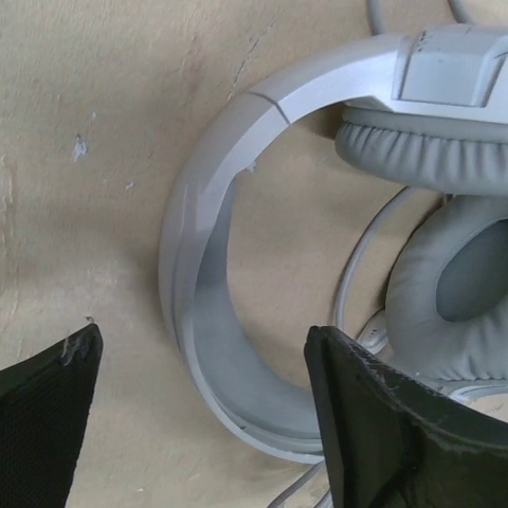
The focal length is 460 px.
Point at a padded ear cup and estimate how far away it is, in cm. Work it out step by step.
Location: (448, 156)
Opposite edges: (475, 193), (481, 122)
Apparent size = sqrt((481 - 475)^2 + (193 - 122)^2) = 71 px
True size ≈ 2.2 cm
Distance from the camera = focal length * true size / apparent size = 460 * 2.2 / 71 = 14.3 cm
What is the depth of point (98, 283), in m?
0.183
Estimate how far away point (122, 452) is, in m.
0.215
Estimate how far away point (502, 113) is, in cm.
13.5
